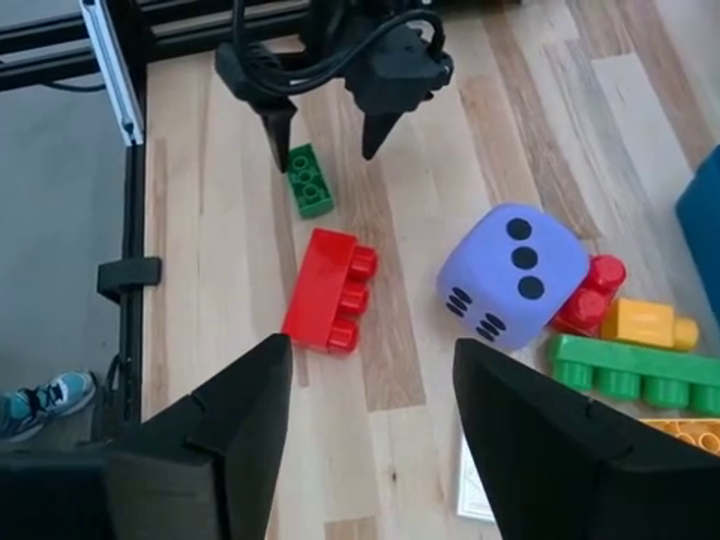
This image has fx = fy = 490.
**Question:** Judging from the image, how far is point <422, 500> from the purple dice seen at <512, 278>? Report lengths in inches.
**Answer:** roughly 6.8 inches

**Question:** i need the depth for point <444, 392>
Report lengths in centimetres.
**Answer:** roughly 38.3 centimetres

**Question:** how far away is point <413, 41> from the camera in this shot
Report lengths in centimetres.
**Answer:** roughly 33.3 centimetres

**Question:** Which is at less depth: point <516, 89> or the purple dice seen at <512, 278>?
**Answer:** the purple dice seen at <512, 278>

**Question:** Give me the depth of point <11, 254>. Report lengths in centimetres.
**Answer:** roughly 140.4 centimetres

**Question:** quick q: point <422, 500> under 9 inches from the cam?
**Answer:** no

